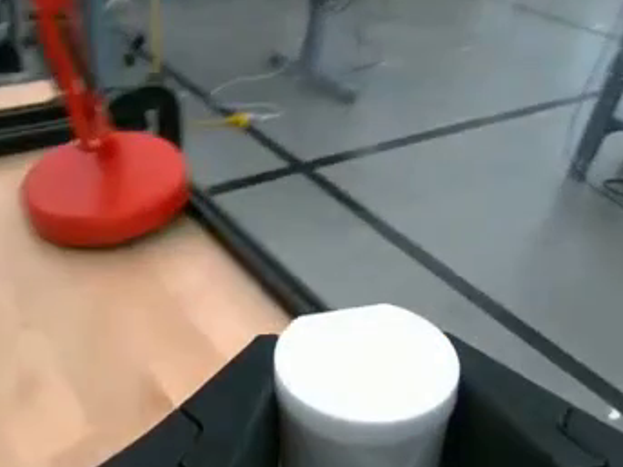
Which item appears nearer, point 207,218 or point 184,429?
point 184,429

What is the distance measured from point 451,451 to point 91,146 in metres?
0.47

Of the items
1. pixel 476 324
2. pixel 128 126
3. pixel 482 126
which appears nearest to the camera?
pixel 128 126

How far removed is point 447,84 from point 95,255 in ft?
10.22

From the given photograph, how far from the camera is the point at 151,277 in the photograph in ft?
1.53

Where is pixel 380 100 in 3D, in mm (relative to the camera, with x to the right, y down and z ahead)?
(348, -670, 3029)

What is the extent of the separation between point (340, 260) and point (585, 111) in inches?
80.47

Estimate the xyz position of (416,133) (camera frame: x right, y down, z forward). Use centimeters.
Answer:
(48.4, -45.8, 274.9)

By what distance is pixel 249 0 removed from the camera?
4.26 metres

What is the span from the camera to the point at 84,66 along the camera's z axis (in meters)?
0.46

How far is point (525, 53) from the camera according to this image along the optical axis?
12.919ft

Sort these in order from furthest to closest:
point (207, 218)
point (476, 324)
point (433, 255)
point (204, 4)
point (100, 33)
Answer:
point (204, 4) → point (100, 33) → point (433, 255) → point (476, 324) → point (207, 218)

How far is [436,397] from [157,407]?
31.9 centimetres

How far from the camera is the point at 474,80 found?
342.9 centimetres

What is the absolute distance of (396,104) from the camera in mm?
3009

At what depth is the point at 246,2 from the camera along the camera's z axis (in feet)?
13.83

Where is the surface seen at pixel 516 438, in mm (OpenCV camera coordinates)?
(24, 24, 68)

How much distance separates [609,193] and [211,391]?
107.63 inches

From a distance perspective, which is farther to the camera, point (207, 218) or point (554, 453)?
point (207, 218)

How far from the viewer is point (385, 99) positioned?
3.06 m

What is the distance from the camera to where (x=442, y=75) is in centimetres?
342.9

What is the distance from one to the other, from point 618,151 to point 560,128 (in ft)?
0.97

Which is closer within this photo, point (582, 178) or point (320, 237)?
point (320, 237)
